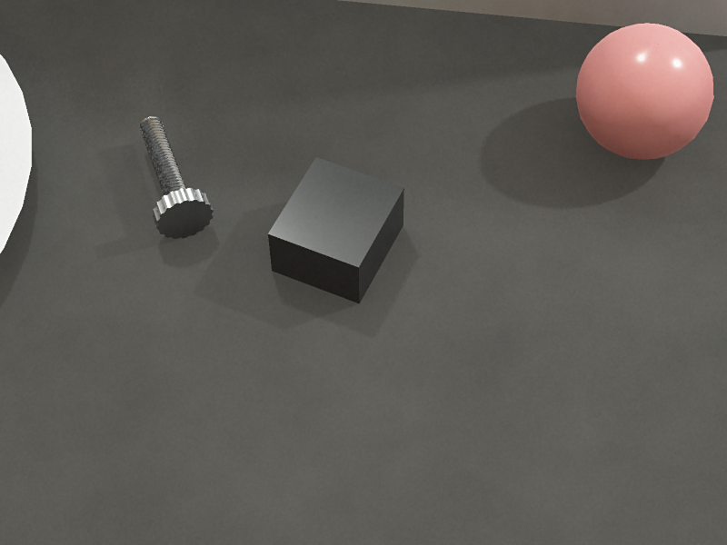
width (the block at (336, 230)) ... 47mm
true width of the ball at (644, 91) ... 55mm
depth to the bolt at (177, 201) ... 574mm
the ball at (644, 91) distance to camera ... 572mm
